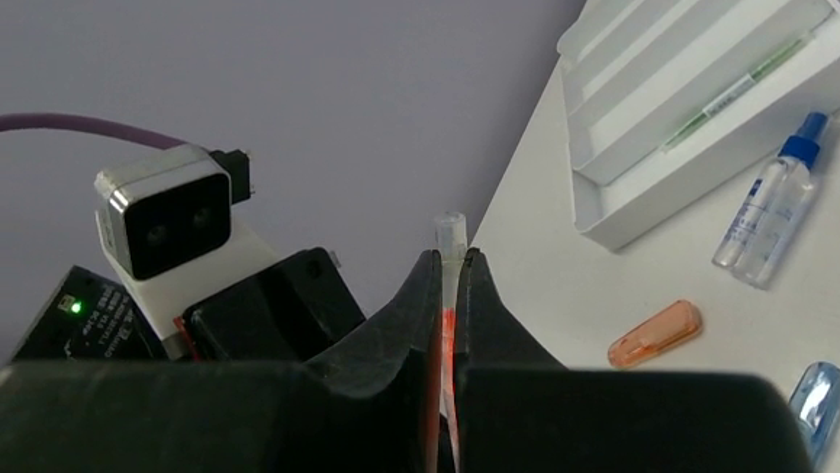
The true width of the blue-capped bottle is 4.1 cm.
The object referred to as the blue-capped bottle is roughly 12.8 cm long.
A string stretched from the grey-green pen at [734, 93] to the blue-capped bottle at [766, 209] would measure 14.2 cm.
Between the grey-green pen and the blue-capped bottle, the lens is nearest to the blue-capped bottle.
